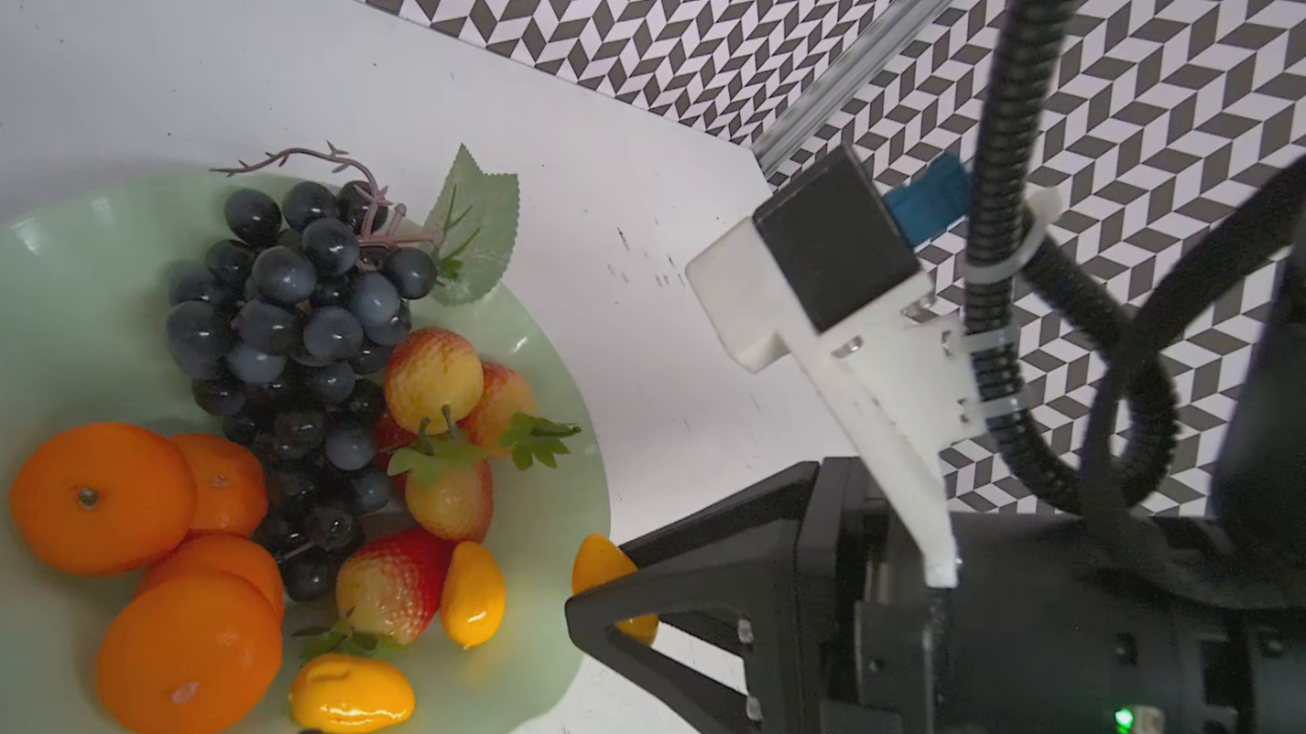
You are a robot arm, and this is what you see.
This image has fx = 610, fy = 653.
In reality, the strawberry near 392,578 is 39 millimeters wide.
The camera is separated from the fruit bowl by 189 millimeters.
